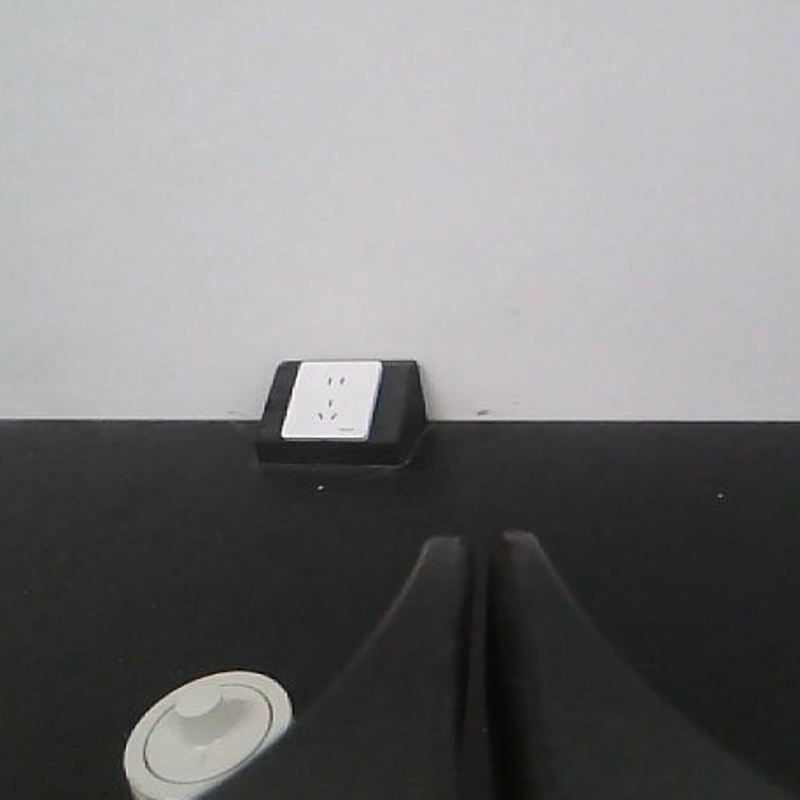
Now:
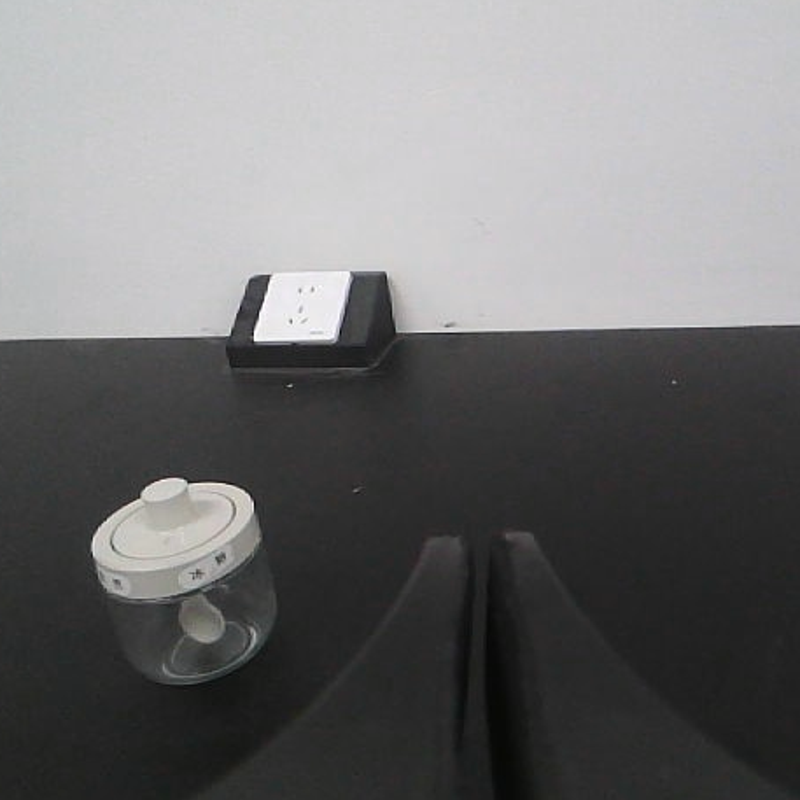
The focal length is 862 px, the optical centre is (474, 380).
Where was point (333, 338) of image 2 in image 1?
[364, 436]
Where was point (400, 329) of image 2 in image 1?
[430, 417]
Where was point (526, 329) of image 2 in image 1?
[561, 417]
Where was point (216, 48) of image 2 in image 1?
[241, 138]
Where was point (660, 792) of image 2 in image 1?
on the gripper
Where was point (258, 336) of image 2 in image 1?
[287, 432]
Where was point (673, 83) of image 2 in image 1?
[717, 177]
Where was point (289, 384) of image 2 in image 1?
[319, 485]
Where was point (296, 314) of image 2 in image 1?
[326, 408]
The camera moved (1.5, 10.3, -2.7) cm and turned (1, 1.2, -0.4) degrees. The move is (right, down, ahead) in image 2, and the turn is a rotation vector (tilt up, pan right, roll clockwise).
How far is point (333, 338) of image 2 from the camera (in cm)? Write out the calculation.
Match in image 1: (364, 436)
Lens distortion: small
Corrected for the turn = (364, 436) rotated by (-1, -1.2, 0.4) degrees = (345, 450)
Shift in y = 450 - 338 = 112 px
Pixels from centre = 450 - 380 = 70 px
Depth = (focal length · move down - pixels from centre · move ahead) / shift = (862 · 10.3 - 70 · (-2.7)) / 112 = (8878.6 - (-189)) / 112 = 9067.6 / 112 = 81.0 cm
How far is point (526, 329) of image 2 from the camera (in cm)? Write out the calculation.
Match in image 1: (561, 417)
Lens distortion: small
Corrected for the turn = (561, 417) rotated by (-1, -1.2, 0.4) degrees = (543, 433)
Shift in y = 433 - 329 = 104 px
Pixels from centre = 433 - 380 = 53 px
Depth = (focal length · move down - pixels from centre · move ahead) / shift = (862 · 10.3 - 53 · (-2.7)) / 104 = (8878.6 - (-143.1)) / 104 = 9021.7 / 104 = 86.7 cm
